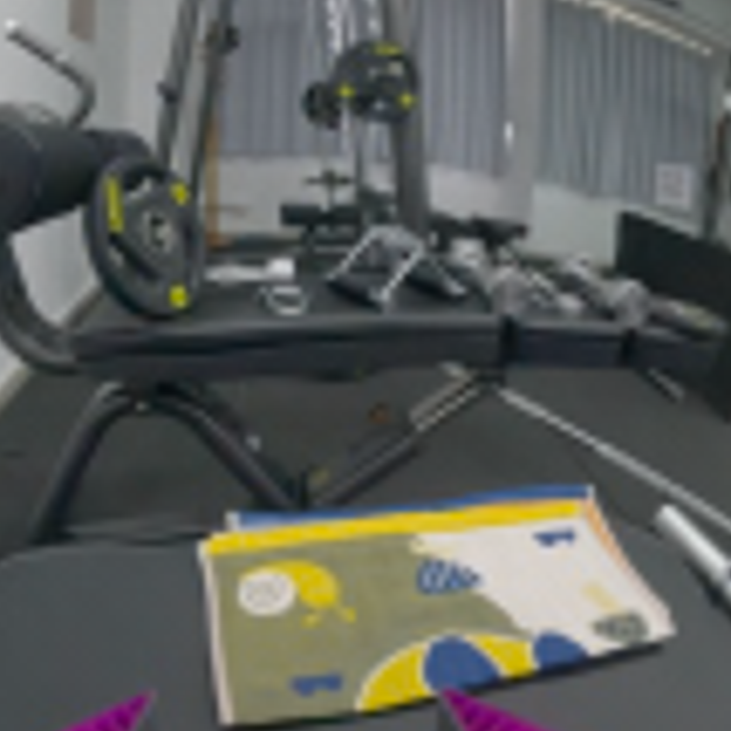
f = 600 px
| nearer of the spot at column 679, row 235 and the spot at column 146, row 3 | The spot at column 679, row 235 |
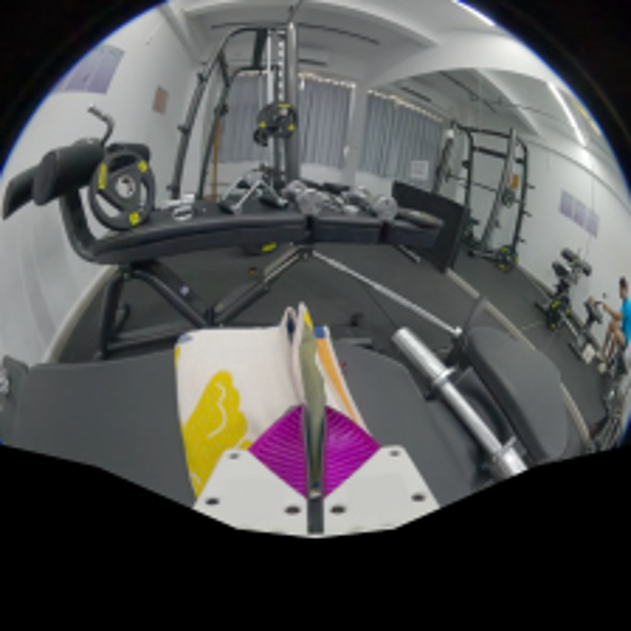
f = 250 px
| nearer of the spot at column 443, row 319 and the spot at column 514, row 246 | The spot at column 443, row 319 |
